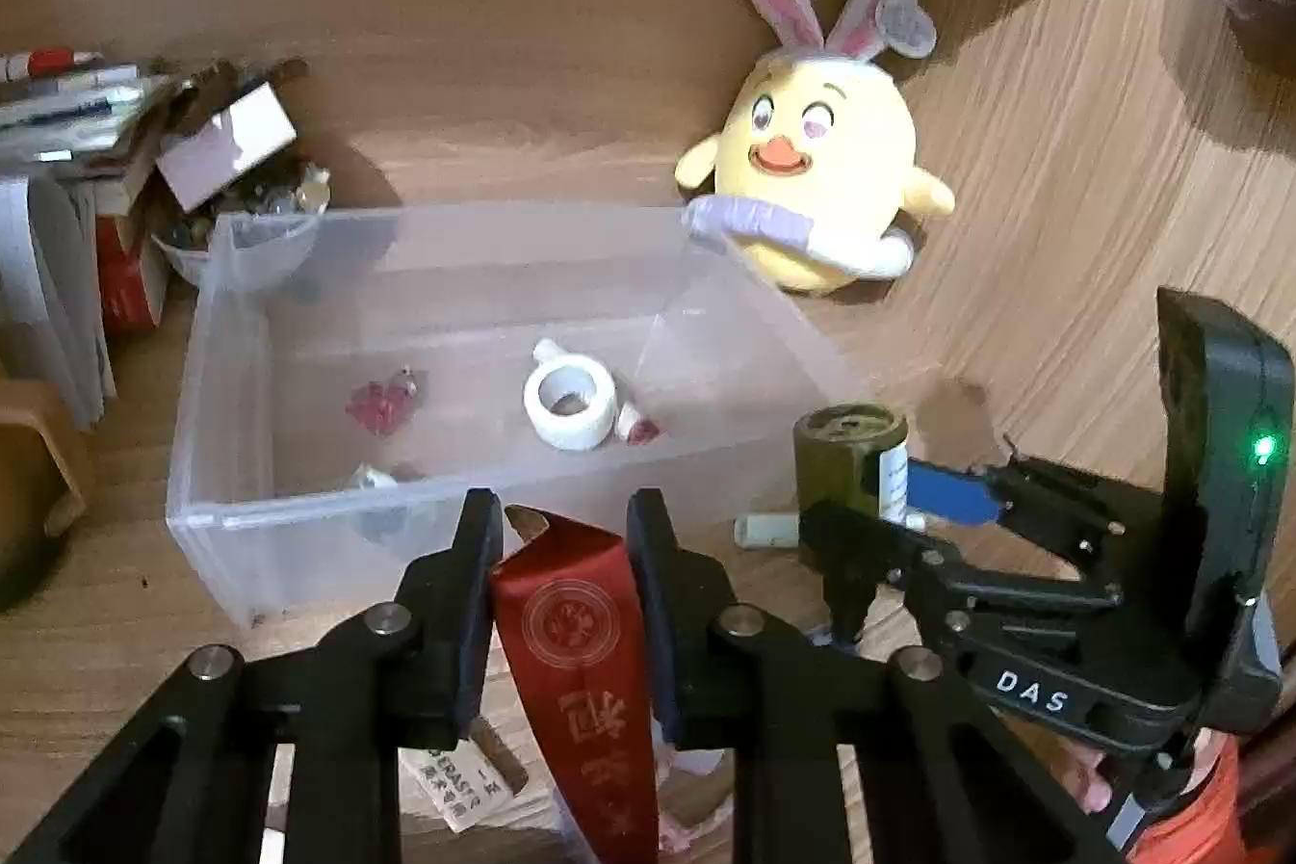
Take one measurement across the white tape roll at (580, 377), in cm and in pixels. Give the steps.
Actual size ≈ 4.0 cm
Edge pixels: (524, 402), (616, 402)
Size in the image = 616 − 524 = 92 px
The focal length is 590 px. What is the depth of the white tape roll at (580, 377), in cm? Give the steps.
Distance = focal length × actual size ÷ size in the image = 590 × 4.0 ÷ 92 = 25.7 cm
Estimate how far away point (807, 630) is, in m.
0.221
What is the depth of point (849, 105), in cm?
33.6
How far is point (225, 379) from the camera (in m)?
0.205
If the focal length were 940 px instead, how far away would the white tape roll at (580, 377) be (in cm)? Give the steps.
Distance = focal length × actual size ÷ size in the image = 940 × 4.0 ÷ 92 = 40.9 cm
